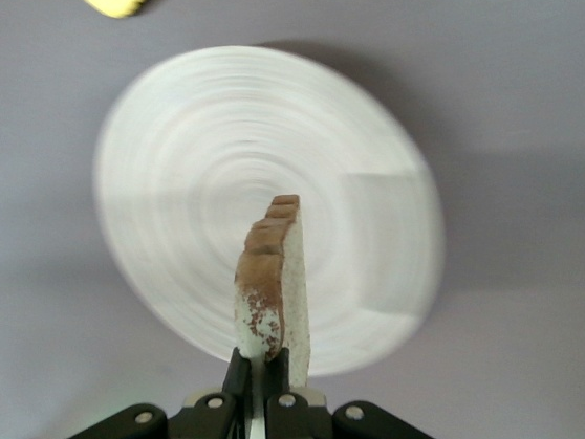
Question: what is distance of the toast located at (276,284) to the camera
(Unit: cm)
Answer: From the viewpoint of this photo, the toast located at (276,284) is 14.7 centimeters away.

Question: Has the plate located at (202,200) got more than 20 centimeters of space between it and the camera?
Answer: Yes

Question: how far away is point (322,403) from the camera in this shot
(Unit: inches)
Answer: The depth of point (322,403) is 5.0 inches.

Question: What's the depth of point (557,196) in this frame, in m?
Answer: Point (557,196) is at a depth of 0.297 meters.

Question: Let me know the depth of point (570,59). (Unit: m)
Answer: Point (570,59) has a depth from the camera of 0.260 meters.

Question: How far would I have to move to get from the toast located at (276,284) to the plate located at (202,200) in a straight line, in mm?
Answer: The toast located at (276,284) and the plate located at (202,200) are 226 millimeters apart.

